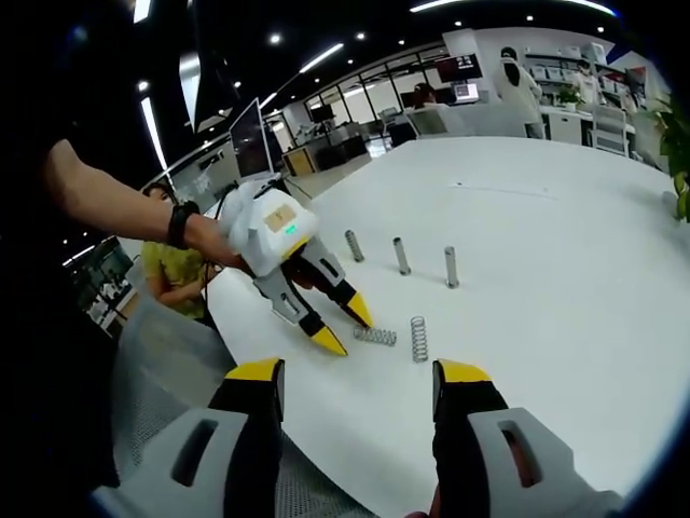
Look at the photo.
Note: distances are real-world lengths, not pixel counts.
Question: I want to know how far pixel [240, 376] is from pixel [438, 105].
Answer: roughly 226.9 centimetres

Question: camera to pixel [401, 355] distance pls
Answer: roughly 23.2 centimetres

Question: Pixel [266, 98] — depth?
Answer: roughly 437.7 centimetres

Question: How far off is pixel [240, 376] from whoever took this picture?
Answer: roughly 8.0 centimetres

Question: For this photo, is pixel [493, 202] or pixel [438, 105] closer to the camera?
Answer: pixel [493, 202]

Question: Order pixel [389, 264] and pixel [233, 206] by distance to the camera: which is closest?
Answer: pixel [233, 206]

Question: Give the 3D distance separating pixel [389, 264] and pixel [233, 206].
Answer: roughly 25.5 centimetres

